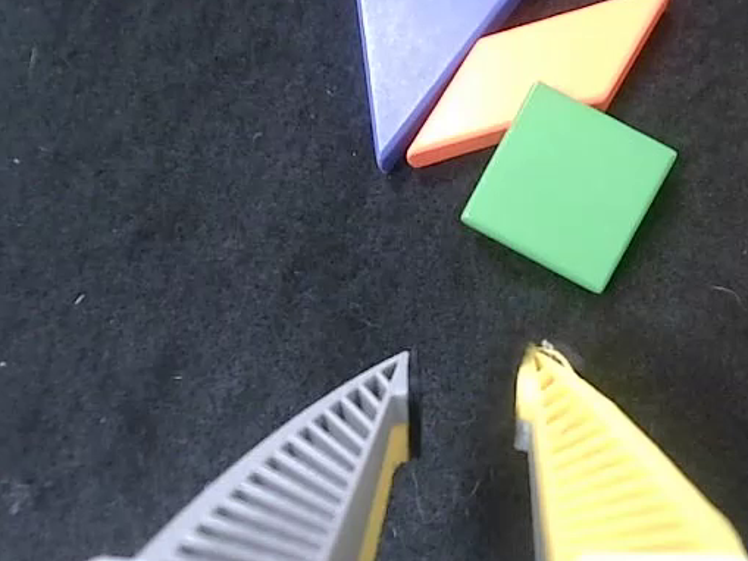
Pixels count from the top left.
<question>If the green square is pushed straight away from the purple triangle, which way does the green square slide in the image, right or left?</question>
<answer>right</answer>
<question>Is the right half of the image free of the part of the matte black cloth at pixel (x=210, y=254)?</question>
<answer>yes</answer>
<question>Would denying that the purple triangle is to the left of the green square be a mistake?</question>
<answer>yes</answer>
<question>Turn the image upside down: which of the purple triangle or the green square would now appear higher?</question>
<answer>the green square</answer>
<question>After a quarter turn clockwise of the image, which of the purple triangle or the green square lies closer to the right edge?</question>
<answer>the purple triangle</answer>
